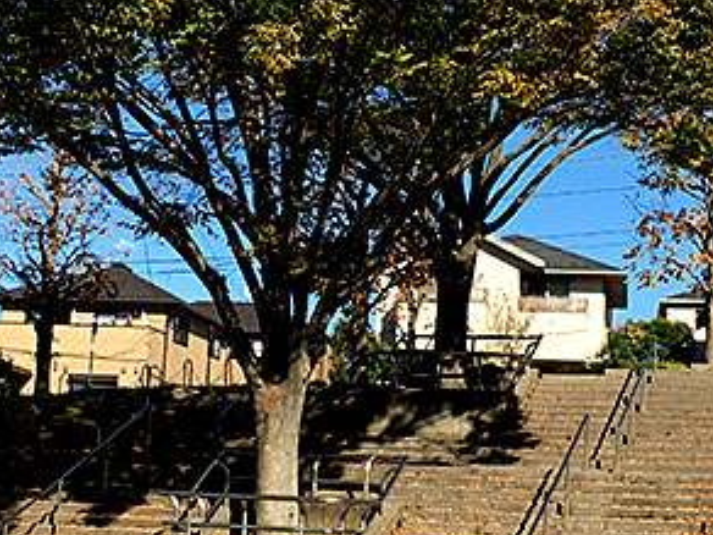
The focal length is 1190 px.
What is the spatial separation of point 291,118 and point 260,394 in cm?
404

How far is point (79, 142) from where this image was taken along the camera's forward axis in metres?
16.3

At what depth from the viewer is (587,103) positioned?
681 inches

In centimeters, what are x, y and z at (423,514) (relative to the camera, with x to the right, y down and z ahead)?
(104, 383, 1849)

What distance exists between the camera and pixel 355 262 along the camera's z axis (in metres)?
17.4

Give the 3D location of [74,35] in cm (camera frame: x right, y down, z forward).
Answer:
(-336, -276, 1408)

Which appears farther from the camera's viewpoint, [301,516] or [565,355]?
[565,355]

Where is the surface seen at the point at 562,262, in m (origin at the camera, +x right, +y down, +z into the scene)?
(8.87, -0.21, 51.47)

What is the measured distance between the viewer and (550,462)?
20588 mm

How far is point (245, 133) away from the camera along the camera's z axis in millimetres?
16113

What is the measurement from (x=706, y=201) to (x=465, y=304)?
32.5ft

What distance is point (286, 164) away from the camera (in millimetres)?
16736

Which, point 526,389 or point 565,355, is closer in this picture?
point 526,389

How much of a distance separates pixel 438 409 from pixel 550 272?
2783cm

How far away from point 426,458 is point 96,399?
9.35 m

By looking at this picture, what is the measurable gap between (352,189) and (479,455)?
5306 mm

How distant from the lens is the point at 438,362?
24.8 m

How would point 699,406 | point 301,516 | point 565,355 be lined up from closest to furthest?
point 301,516, point 699,406, point 565,355

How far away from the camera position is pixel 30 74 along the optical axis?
14000 millimetres

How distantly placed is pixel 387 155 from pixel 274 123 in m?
1.78

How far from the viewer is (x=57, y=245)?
31.4 m

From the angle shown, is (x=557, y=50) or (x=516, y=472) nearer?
(x=557, y=50)

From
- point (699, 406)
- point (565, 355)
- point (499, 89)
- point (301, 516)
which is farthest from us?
point (565, 355)
